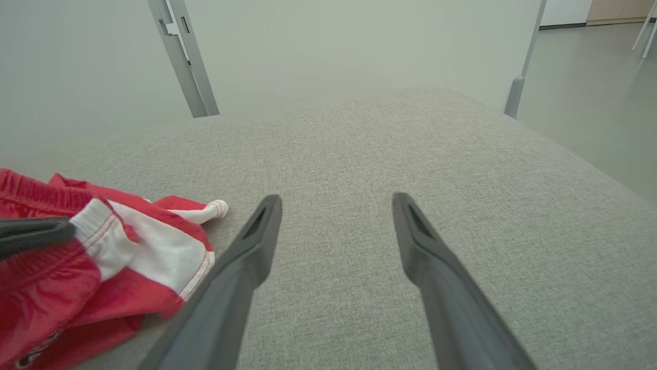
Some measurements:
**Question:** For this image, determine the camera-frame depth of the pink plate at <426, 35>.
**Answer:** not found

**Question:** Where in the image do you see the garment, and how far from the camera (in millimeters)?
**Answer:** <51, 270>, 128 millimeters

